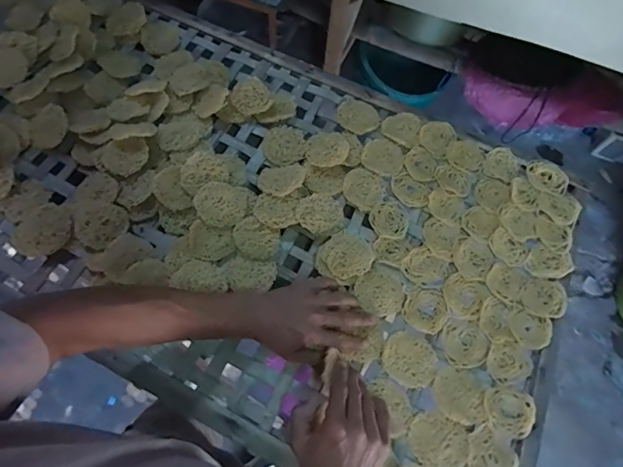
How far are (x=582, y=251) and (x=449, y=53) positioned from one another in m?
0.907

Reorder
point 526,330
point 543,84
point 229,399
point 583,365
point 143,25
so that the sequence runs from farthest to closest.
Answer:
1. point 583,365
2. point 543,84
3. point 143,25
4. point 526,330
5. point 229,399

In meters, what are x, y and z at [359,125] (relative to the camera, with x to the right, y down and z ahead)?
(0.082, -0.183, 0.674)

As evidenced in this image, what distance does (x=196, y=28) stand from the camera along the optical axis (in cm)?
73.1

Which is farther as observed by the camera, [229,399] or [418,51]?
[418,51]

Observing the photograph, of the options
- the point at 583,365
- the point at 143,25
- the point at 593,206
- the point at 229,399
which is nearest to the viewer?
the point at 229,399

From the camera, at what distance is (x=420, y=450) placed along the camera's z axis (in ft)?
1.601

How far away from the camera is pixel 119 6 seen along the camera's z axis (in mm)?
715

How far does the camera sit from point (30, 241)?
0.525 meters

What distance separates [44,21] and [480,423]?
3.058 feet

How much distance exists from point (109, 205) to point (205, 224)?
144 millimetres

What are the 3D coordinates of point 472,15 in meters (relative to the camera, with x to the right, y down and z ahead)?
(0.452, -0.612, 1.123)

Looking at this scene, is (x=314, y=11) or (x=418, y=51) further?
(x=314, y=11)

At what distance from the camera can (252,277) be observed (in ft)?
1.817

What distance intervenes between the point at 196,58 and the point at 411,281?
545 mm

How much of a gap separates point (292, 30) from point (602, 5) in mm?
1172

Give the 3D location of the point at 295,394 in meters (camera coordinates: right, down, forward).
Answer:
(-0.021, 0.205, 0.504)

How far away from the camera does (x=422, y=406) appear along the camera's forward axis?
1.683ft

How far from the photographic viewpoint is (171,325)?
43.1cm

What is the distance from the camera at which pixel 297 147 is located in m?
0.642

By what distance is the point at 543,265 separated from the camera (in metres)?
0.595

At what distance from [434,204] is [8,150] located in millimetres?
652

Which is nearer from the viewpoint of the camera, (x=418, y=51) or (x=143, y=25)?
(x=143, y=25)
